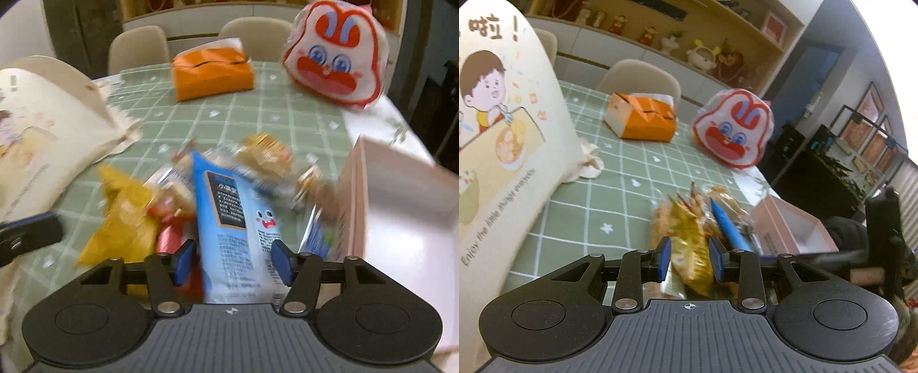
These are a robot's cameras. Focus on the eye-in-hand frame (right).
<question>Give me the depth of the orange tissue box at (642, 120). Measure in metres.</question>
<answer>0.400 metres.</answer>
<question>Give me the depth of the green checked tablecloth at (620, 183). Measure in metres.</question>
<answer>0.296 metres.</answer>
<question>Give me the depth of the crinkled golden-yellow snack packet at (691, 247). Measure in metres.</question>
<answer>0.192 metres.</answer>
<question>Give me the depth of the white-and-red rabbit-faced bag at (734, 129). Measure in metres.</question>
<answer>0.523 metres.</answer>
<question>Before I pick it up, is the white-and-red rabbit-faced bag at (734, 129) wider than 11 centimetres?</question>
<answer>Yes.</answer>
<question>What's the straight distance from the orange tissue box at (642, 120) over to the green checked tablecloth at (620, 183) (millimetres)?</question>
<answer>164 millimetres.</answer>
